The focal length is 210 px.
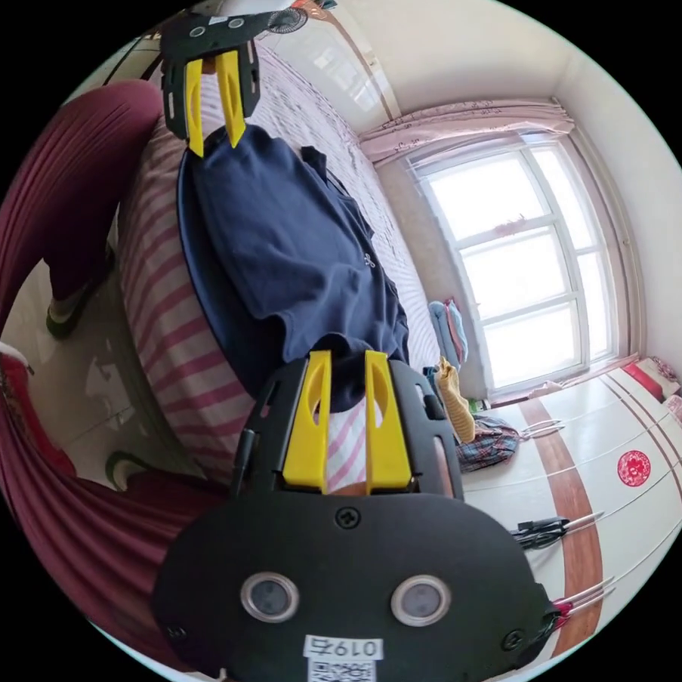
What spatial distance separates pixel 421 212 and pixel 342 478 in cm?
221.9

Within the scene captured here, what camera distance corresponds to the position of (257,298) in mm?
192

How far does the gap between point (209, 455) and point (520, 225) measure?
2.789 metres

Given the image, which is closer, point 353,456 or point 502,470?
point 353,456

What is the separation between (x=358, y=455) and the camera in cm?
26.1

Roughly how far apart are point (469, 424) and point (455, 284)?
5.087ft

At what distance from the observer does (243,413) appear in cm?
19.2

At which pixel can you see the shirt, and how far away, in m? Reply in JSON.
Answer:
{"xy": [285, 243], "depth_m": 0.249}

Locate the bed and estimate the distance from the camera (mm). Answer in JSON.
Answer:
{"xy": [165, 319], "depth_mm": 178}

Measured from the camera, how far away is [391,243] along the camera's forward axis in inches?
41.42

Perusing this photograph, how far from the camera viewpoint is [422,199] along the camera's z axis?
1706 millimetres

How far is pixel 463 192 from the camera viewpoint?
5.694 ft

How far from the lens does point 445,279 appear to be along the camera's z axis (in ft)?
6.118

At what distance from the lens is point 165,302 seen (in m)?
0.176

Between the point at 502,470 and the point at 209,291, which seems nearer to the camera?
the point at 209,291

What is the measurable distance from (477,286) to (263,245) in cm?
243.1

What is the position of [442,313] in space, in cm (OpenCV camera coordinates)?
(80.2, -22.3, 155.5)

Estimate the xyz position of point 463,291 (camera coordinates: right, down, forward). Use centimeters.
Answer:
(118.1, -49.1, 183.3)

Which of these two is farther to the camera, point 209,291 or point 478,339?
point 478,339

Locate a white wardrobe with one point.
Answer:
[626, 470]
